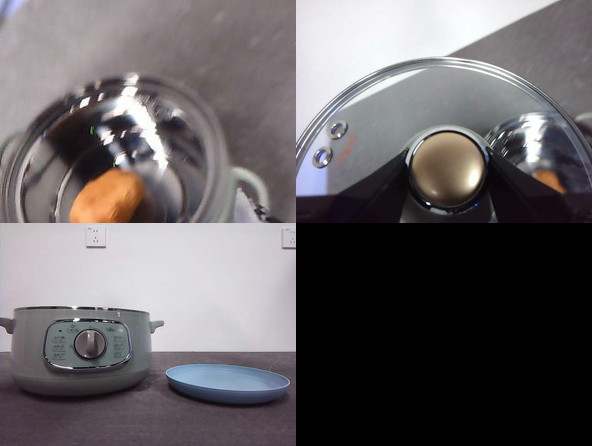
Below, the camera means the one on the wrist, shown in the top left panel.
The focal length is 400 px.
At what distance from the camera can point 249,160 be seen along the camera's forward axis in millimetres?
515

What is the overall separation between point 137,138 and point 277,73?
0.732 ft

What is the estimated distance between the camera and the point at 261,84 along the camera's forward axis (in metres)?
0.57

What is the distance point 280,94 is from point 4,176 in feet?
1.20

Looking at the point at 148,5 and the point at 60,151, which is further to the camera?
the point at 148,5

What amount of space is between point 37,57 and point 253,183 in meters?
0.51

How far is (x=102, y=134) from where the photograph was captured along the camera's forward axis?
492mm

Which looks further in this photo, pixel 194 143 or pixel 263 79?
pixel 263 79

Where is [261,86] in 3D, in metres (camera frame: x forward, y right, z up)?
(0.572, 0.153, 0.032)

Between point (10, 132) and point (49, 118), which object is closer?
point (49, 118)

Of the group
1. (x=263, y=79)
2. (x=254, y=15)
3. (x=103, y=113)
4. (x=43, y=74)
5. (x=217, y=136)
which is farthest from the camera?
(x=43, y=74)

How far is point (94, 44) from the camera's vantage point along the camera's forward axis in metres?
0.72

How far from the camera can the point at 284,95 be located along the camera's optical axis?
55.5 centimetres

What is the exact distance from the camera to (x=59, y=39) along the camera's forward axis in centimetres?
76.3

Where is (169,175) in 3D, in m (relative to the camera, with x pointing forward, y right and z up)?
(0.493, 0.026, -0.078)

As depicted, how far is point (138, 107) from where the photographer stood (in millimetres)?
457

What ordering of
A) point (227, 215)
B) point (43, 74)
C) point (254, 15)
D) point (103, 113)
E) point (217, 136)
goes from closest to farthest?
point (227, 215)
point (217, 136)
point (103, 113)
point (254, 15)
point (43, 74)

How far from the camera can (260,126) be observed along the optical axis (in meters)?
0.54

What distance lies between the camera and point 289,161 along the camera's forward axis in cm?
50.1

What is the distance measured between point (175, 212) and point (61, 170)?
0.15 metres

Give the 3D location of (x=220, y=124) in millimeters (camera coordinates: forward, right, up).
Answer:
(555, 97, -17)

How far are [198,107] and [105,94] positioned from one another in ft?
0.36

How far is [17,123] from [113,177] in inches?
11.77
